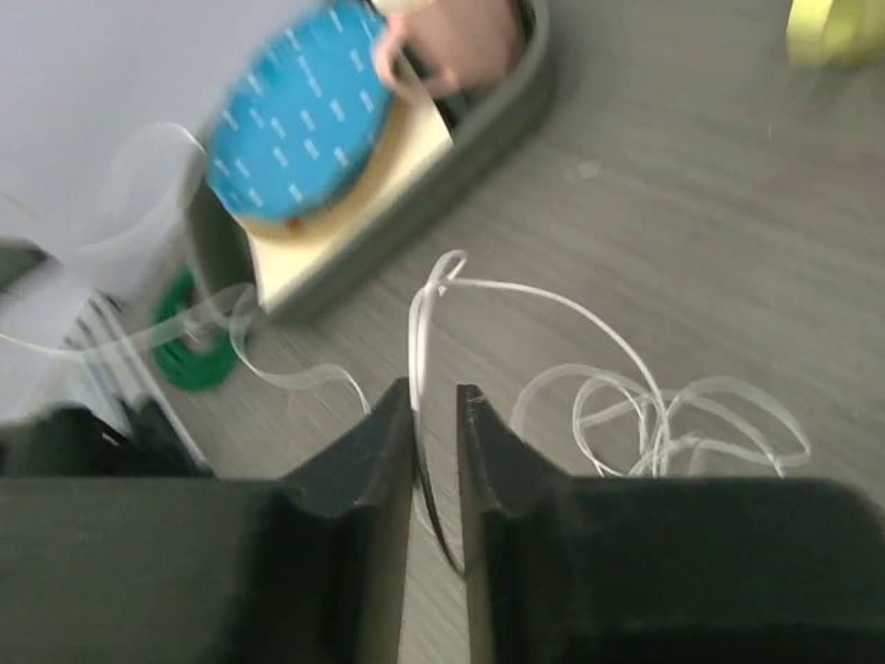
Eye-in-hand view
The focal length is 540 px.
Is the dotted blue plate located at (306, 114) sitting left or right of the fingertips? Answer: Left
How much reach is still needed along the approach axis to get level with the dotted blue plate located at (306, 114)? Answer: Around 13.6 in
